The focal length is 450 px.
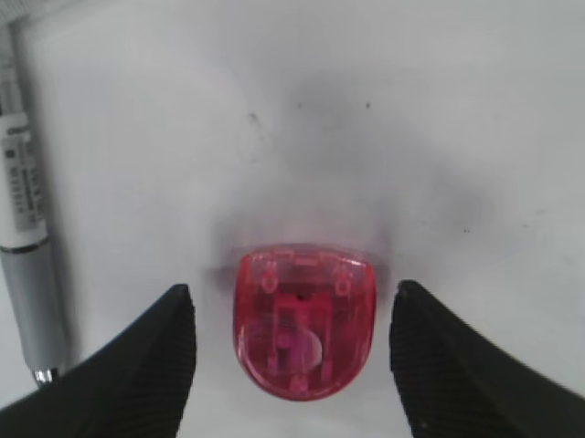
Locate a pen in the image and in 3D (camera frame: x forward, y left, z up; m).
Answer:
[26,255], at (0.117, 0.069, -0.014)

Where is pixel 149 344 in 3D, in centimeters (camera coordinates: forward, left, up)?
(8.7, 2.8, -2.7)

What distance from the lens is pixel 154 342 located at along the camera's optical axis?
3.46 inches

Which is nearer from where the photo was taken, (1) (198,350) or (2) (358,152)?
(2) (358,152)

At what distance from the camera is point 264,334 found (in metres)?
0.12

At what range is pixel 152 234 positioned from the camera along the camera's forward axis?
12.5 cm

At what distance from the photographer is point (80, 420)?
6.3cm

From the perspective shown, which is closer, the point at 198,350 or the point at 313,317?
the point at 313,317

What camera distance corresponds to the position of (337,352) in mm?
118

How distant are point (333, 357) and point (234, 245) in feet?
0.13

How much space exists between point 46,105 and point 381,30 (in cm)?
8.4

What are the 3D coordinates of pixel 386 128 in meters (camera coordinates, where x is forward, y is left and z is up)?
(0.113, -0.023, 0.019)

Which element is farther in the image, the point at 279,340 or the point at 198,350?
the point at 198,350

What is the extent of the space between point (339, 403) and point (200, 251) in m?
0.07

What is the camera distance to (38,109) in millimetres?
113

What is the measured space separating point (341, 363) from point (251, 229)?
43 millimetres

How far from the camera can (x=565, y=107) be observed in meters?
0.11

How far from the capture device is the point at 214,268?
128 mm

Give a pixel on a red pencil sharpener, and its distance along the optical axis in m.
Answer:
[305, 320], 0.115 m
